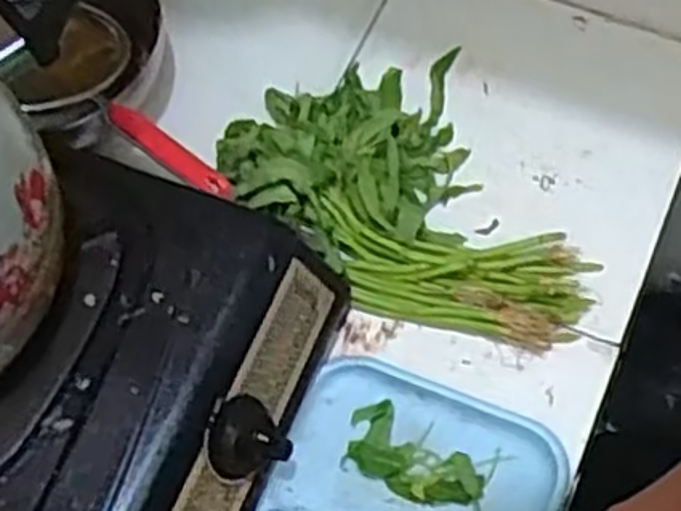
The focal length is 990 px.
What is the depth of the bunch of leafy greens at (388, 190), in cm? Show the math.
Endpoints: (350, 66), (539, 354)
Real size ≈ 26.1 cm
Apparent size = sqrt((539 - 350)^2 + (354 - 66)^2) = 344 px
Distance = focal length * real size / apparent size = 990 * 26.1 / 344 = 75.1 cm
